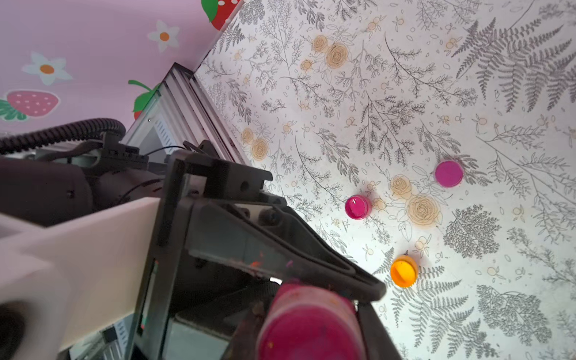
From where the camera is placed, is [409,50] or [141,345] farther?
[409,50]

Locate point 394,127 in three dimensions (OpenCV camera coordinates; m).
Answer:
(0.154, -0.070, 0.339)

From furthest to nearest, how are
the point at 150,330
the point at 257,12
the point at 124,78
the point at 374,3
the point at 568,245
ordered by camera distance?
the point at 124,78 → the point at 257,12 → the point at 374,3 → the point at 568,245 → the point at 150,330

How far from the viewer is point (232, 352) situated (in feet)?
0.236

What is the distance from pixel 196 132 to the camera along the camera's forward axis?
54.8 cm

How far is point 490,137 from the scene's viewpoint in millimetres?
280

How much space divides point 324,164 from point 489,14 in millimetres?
280

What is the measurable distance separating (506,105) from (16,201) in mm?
424

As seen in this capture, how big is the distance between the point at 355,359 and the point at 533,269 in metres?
0.319

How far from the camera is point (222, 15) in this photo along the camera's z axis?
0.571 m

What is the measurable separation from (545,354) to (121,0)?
77.9cm

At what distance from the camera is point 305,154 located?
0.410m

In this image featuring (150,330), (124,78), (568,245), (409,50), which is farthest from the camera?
(124,78)

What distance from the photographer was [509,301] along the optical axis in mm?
261

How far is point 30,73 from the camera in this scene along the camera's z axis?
48.5 cm

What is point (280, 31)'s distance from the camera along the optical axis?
0.454 metres

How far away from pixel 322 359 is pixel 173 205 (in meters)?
0.088

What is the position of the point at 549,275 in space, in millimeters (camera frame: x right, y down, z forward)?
(286, 97, 245)

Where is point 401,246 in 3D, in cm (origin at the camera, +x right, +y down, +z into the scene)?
(15.6, 8.5, 32.5)

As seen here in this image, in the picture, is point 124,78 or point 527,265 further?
point 124,78

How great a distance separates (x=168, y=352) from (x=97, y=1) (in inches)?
22.22

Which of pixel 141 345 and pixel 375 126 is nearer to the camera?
pixel 141 345

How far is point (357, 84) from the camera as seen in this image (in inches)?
14.64
